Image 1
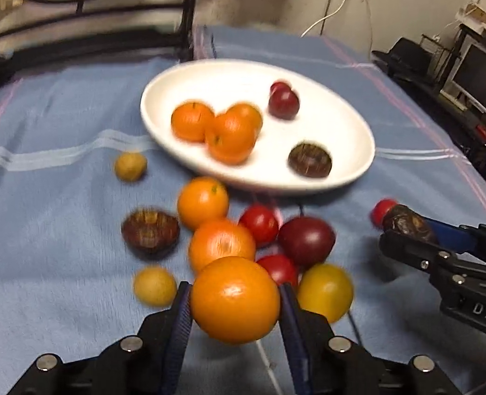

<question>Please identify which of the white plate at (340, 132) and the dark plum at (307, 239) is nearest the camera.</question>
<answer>the dark plum</answer>
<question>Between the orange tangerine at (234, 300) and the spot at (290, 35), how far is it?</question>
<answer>72.4 cm</answer>
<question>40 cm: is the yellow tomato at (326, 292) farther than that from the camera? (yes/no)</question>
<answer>no</answer>
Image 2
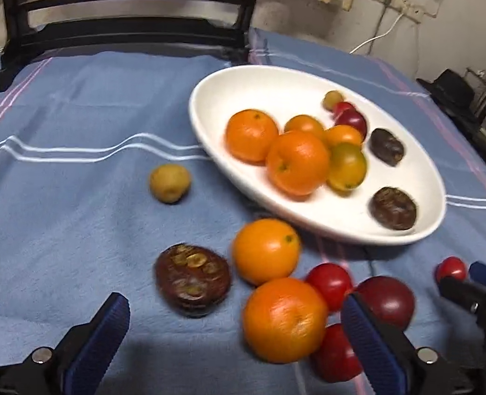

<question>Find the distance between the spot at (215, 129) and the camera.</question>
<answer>23.7 cm</answer>
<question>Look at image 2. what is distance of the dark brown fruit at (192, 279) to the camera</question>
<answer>13.4 cm</answer>
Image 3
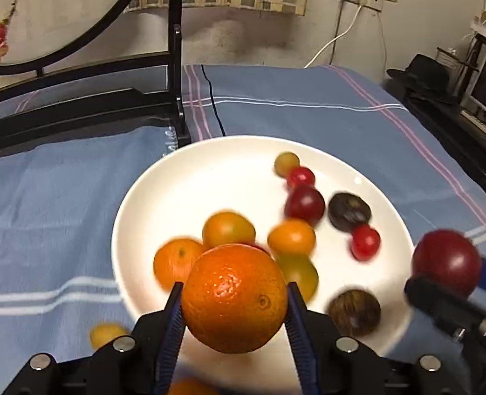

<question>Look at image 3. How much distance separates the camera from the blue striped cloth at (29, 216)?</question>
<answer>24.0 cm</answer>
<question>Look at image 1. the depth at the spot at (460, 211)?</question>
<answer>29.0 cm</answer>
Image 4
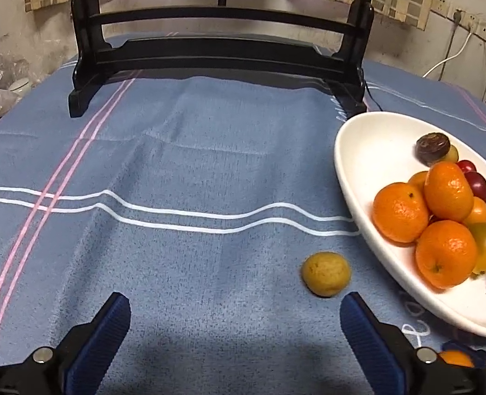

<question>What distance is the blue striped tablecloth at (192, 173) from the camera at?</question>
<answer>22.6 cm</answer>
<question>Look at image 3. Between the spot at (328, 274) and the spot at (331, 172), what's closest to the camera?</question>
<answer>the spot at (328, 274)</answer>
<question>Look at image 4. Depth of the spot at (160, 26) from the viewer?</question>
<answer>87.3 cm</answer>
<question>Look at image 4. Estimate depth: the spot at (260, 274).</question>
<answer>16.6 cm</answer>
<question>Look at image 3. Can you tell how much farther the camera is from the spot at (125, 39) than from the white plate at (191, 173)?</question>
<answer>54.2 cm</answer>
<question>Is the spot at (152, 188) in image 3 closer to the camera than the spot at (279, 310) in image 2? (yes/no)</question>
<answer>no</answer>
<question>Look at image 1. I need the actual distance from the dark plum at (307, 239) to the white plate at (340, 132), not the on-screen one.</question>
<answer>20.2 cm</answer>
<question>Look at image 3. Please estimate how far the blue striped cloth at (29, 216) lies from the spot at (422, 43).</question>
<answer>157.8 cm</answer>
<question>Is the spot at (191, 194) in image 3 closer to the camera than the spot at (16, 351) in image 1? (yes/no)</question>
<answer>no</answer>
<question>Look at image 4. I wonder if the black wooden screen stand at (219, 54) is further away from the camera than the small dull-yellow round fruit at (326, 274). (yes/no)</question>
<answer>yes</answer>
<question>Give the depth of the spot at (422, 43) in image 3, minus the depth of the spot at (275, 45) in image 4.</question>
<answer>73.0 cm</answer>
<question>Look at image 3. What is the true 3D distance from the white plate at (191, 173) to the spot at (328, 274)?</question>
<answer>16.1 cm</answer>
